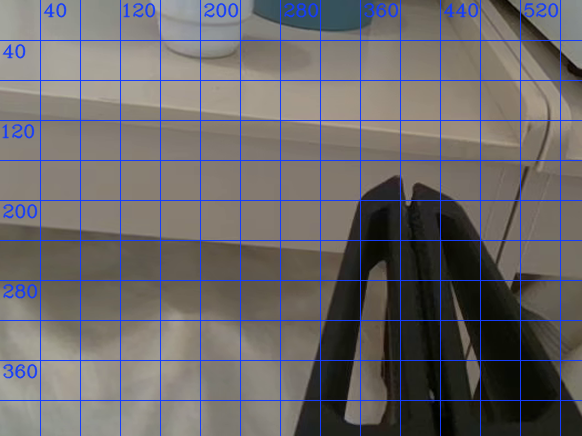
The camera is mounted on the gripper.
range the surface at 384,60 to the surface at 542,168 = 16.9 cm
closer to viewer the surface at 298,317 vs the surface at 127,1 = the surface at 127,1
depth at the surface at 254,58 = 55.6 cm
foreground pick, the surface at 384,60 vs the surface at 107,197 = the surface at 107,197
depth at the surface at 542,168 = 48.1 cm
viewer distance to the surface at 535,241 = 52.4 cm
